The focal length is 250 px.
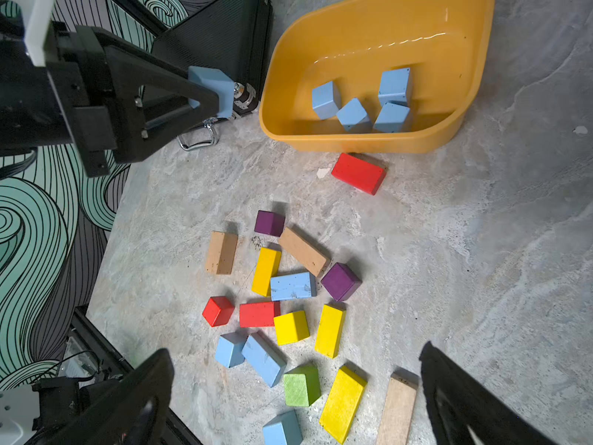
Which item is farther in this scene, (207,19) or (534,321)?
(207,19)

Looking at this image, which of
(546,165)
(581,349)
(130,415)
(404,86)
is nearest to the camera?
(130,415)

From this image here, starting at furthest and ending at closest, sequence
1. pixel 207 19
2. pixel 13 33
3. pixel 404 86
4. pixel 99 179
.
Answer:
1. pixel 99 179
2. pixel 207 19
3. pixel 404 86
4. pixel 13 33

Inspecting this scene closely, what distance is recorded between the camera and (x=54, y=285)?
59.0cm

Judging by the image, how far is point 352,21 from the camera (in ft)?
1.044

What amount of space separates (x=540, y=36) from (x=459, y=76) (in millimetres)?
73

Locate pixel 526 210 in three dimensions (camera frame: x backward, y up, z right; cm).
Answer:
(-23.5, 1.0, 21.1)

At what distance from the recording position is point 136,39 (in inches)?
25.44

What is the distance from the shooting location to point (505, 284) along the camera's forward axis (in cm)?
23.2

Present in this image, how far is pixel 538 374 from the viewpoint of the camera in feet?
0.695

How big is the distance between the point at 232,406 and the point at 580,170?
1.480 feet

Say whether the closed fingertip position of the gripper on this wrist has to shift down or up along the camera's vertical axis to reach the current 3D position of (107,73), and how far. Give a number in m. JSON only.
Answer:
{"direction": "up", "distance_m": 0.132}

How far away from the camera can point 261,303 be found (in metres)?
0.337

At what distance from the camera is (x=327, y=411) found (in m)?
0.271

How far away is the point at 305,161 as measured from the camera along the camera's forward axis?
36.3 centimetres

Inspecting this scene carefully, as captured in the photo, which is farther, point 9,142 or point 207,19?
point 207,19

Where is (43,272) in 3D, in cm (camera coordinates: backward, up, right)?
(-57.1, -11.0, -59.4)

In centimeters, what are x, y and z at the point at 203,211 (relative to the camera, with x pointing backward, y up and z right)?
(-44.9, 1.8, -16.9)

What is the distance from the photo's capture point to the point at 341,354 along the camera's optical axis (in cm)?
28.9

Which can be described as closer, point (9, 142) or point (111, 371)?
point (9, 142)

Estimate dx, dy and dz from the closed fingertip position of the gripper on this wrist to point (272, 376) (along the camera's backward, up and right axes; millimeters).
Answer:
(-214, -128, -27)

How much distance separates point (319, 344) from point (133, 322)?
0.406m

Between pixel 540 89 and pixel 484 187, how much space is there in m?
0.101

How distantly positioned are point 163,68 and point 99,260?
677mm

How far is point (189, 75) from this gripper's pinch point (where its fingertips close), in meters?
0.207

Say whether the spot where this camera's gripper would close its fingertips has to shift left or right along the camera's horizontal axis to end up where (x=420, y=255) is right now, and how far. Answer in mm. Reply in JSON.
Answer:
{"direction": "right", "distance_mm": 133}

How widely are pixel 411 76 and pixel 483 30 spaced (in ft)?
0.245
